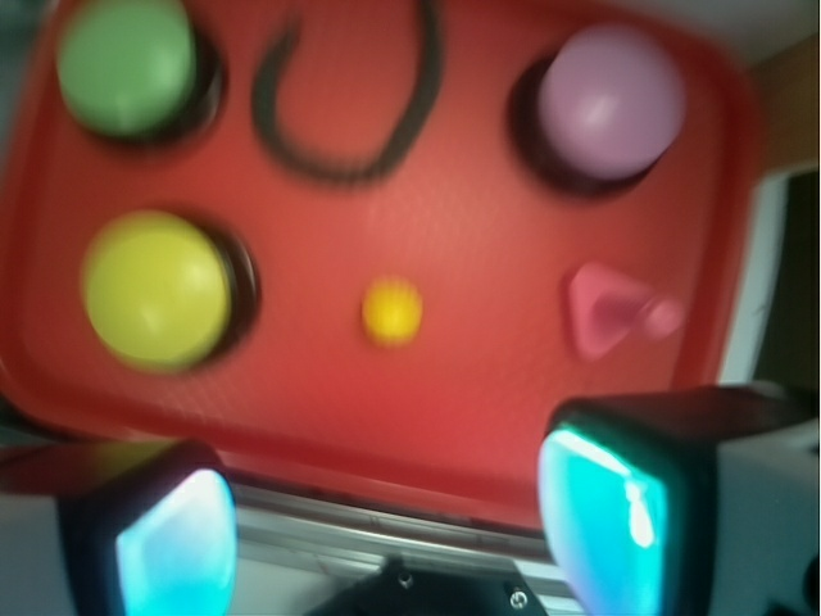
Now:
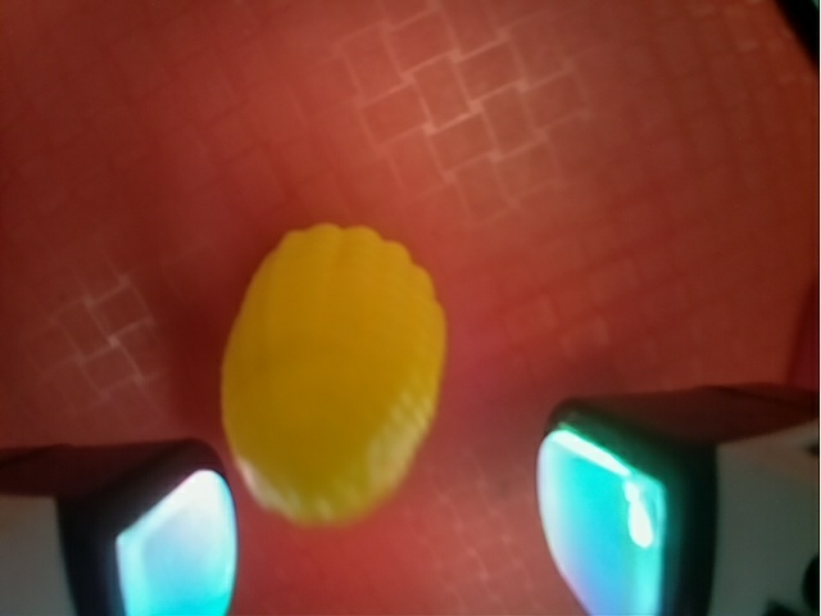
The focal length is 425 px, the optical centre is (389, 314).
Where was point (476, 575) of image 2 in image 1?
[441, 410]
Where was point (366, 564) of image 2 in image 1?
[397, 408]
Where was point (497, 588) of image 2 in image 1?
[451, 416]
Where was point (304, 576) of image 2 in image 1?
[374, 417]
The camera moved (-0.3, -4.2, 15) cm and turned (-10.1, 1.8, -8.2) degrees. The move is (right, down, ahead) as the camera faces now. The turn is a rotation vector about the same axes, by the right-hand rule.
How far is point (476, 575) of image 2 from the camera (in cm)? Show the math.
In image 1: (441, 410)
Lens distortion: too large to triangulate
Depth by eye: about 8.8 cm
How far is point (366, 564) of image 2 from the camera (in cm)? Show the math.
In image 1: (397, 408)
Lens distortion: small
With the camera's turn undone = (397, 408) rotated by (10.1, -1.8, 8.2) degrees = (376, 331)
Parallax in y = 331 - 564 = -233 px
Pixels from centre = 331 - 314 = 17 px
Depth = (focal length * move down - pixels from centre * move ahead) / parallax = (425 * (-4.2) - 17 * 15) / (-233) = (-1785 - 255) / (-233) = -2040 / (-233) = 8.8 cm
